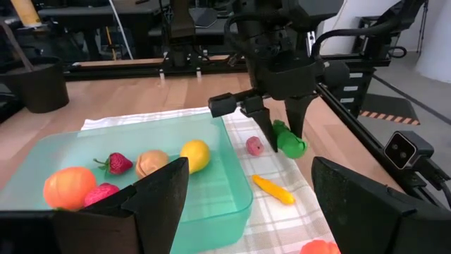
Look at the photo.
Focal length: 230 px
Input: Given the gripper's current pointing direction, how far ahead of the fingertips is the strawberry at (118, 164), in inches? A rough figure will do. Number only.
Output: 8
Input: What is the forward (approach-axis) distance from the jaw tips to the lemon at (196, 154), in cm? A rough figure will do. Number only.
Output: 20
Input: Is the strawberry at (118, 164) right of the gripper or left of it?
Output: left
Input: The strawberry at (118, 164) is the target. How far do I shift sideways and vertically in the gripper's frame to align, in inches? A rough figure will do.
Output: left 7; down 4
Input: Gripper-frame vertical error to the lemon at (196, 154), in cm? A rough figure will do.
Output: down 9
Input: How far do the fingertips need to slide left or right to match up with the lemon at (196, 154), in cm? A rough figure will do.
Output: left 6
